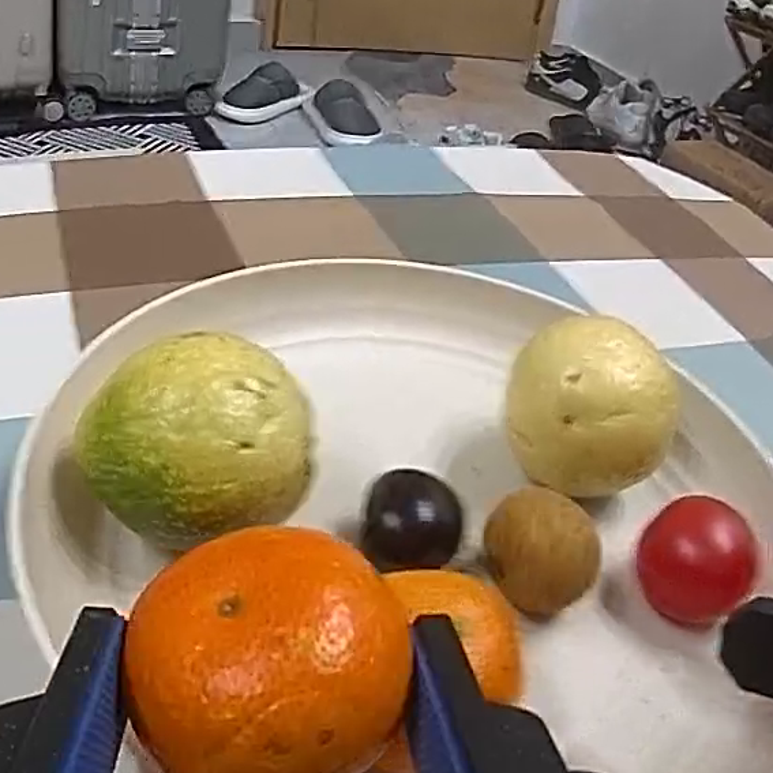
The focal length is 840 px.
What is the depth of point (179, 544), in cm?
17.7
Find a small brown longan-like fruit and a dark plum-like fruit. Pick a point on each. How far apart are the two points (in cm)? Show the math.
Small brown longan-like fruit: pixel (541, 541), depth ≈ 17.6 cm
Dark plum-like fruit: pixel (412, 517), depth ≈ 18.3 cm
Gap in the image plane ≈ 2.9 cm
Depth gap = 18.3 − 17.6 = 0.7 cm
Distance = √(gap in the image plane² + depth gap²) = √(2.9² + 0.7²) = 3.0 cm
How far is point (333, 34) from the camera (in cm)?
213.3
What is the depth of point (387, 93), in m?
1.877
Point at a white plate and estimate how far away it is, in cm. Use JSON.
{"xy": [397, 352], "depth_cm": 26.1}
